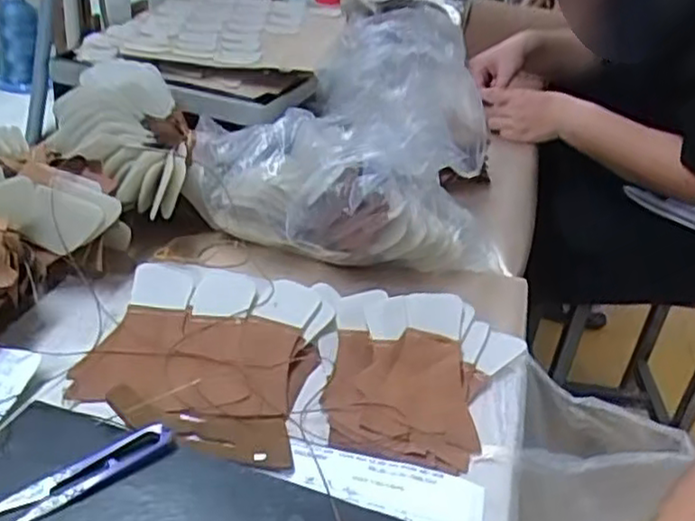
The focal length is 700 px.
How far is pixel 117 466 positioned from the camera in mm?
405

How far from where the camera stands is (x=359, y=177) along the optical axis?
0.60 m

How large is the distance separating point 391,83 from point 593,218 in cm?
50.1

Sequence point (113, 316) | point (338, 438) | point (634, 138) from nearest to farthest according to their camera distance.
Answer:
point (338, 438)
point (113, 316)
point (634, 138)

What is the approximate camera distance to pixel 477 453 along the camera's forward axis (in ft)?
1.54

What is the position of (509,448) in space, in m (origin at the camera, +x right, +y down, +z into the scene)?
(0.112, 0.130, 0.479)

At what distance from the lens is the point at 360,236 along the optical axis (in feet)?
2.01

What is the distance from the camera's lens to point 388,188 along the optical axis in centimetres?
60.8

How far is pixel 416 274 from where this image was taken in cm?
66.2

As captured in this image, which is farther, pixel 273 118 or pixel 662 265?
pixel 662 265

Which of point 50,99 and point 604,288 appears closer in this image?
point 50,99

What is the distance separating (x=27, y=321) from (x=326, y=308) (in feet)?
0.74

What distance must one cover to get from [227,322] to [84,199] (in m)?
0.16

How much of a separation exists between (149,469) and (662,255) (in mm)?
875

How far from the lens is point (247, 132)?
68.0cm

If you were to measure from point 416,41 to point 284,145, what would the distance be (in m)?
0.17

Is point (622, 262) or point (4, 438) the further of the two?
point (622, 262)

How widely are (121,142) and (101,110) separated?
0.04 meters

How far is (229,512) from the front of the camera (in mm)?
393

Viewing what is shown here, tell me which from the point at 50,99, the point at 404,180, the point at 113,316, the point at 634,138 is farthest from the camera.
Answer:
the point at 634,138

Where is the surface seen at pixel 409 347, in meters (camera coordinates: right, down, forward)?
(0.047, 0.066, 0.530)

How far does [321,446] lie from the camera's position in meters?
0.46

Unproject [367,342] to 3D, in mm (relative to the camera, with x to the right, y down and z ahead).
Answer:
(16, 63, 539)
